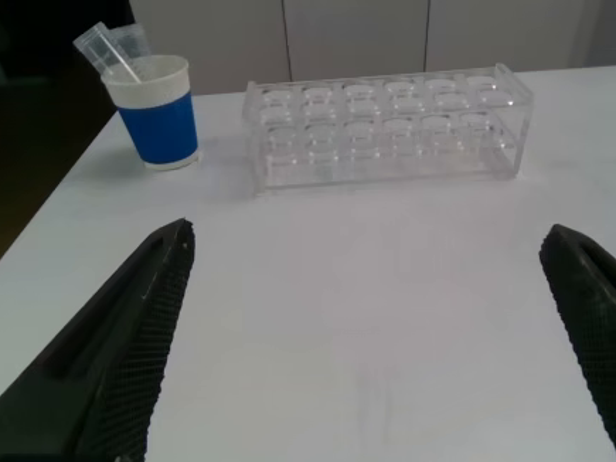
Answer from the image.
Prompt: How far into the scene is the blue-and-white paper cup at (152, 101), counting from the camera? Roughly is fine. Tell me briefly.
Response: The blue-and-white paper cup at (152, 101) appears at a camera distance of 40 cm.

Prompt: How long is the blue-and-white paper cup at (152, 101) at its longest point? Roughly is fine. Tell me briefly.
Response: Measured end to end, the blue-and-white paper cup at (152, 101) is approximately 11 cm.

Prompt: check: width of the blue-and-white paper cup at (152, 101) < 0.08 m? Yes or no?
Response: Yes

